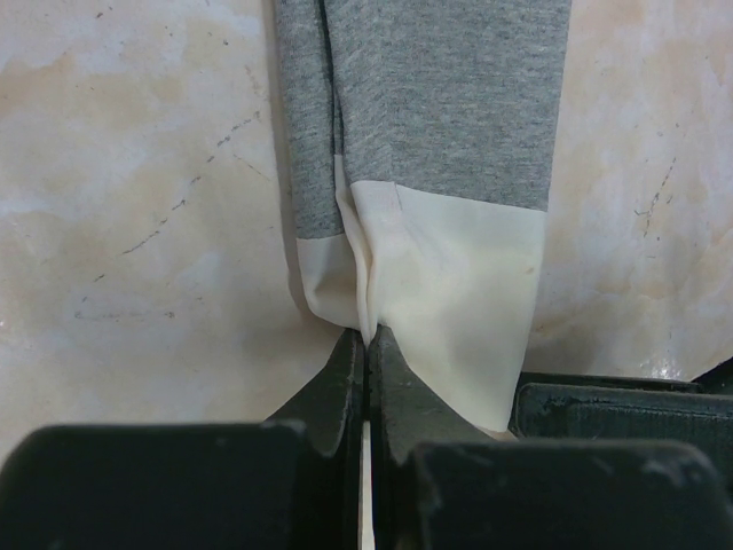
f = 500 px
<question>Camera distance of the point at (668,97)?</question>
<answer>about 0.18 m</answer>
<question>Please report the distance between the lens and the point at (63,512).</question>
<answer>about 0.03 m</answer>
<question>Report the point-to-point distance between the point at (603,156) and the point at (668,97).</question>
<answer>about 0.04 m</answer>
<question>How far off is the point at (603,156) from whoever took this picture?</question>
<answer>about 0.18 m</answer>
